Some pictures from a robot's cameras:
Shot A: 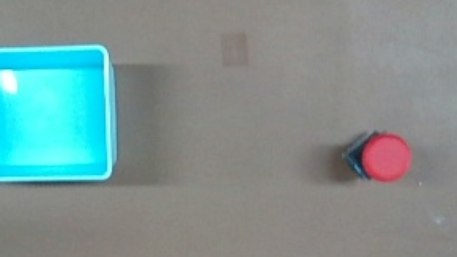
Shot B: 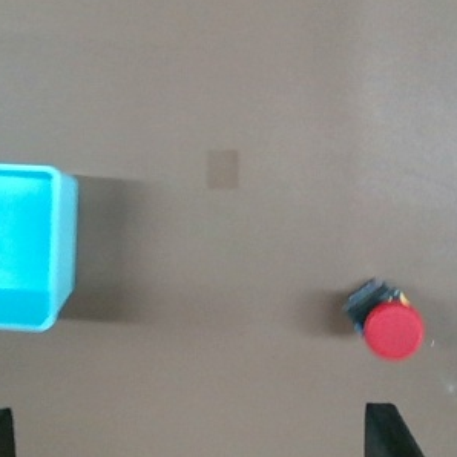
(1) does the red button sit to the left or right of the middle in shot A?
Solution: Right.
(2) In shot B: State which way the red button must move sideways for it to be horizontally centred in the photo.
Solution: Left.
